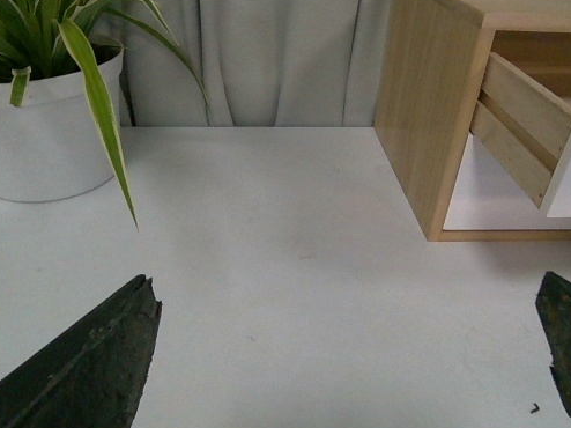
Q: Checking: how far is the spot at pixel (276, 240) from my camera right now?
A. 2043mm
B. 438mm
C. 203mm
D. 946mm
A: B. 438mm
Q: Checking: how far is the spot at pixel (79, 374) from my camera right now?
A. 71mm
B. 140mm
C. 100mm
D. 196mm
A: A. 71mm
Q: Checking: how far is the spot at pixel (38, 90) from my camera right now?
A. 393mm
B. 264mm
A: A. 393mm
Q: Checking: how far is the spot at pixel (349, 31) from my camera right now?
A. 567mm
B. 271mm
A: A. 567mm
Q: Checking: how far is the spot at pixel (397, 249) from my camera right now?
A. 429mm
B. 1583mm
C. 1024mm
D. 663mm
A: A. 429mm
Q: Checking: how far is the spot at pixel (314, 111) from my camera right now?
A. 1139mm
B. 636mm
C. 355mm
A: B. 636mm
